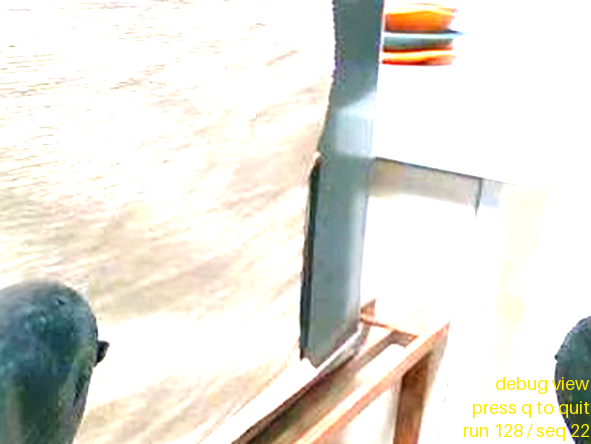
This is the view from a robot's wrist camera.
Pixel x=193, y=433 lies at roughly 36 cm from the camera.
